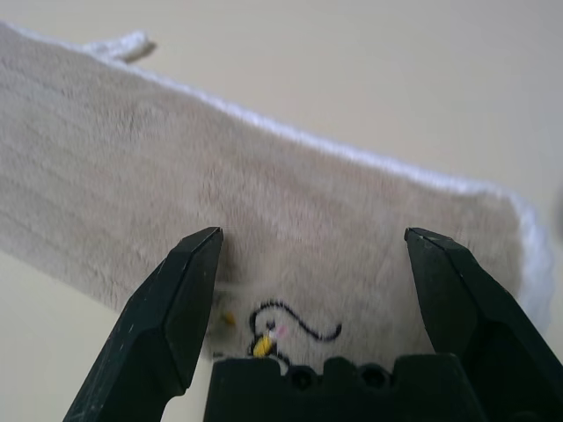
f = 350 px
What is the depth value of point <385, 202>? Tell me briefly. Looking through the camera, point <385, 202> is about 15.7 centimeters away.
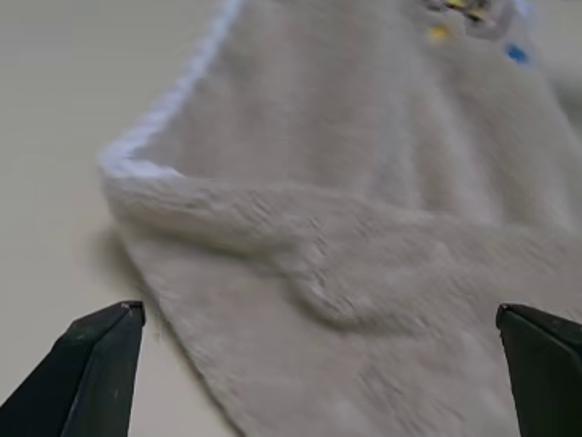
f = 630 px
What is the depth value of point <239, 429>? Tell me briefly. Looking through the camera, point <239, 429> is about 23.0 centimeters away.
